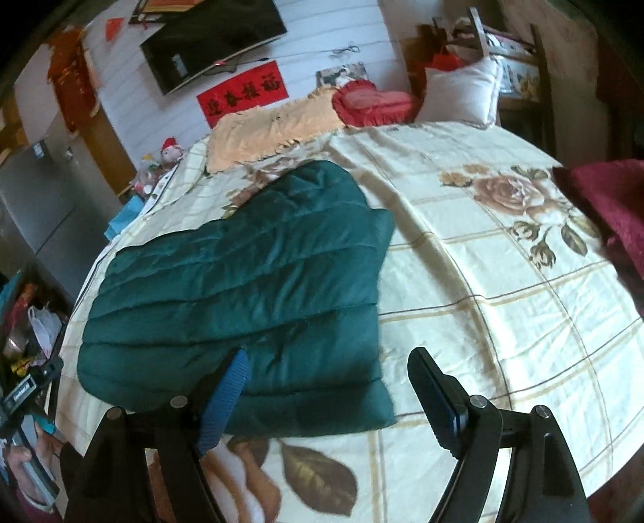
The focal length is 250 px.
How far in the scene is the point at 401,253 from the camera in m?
0.274

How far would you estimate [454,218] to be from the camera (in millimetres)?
289

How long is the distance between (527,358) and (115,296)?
44.3cm

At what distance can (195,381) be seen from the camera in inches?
6.43

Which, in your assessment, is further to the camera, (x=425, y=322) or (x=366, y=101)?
(x=366, y=101)

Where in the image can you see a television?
(209, 41)

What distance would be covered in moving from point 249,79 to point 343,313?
55.36 inches

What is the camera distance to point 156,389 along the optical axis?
0.547 ft

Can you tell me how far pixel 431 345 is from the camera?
192 mm

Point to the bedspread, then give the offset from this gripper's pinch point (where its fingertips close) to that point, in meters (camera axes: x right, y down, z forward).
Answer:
[503, 282], offset (0.183, -0.040, 0.078)

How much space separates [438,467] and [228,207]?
583mm

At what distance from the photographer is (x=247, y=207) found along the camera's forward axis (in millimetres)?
270

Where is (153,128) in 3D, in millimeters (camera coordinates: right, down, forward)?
(-1047, -965, 1020)

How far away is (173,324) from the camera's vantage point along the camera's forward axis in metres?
0.188

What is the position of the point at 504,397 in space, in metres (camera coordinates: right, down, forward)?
(0.140, 0.086, 0.140)

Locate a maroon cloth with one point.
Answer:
[608, 206]

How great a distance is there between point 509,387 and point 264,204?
0.282 meters

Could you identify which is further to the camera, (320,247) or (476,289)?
(476,289)

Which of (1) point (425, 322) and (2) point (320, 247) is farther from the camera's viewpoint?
(1) point (425, 322)

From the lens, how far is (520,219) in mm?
253
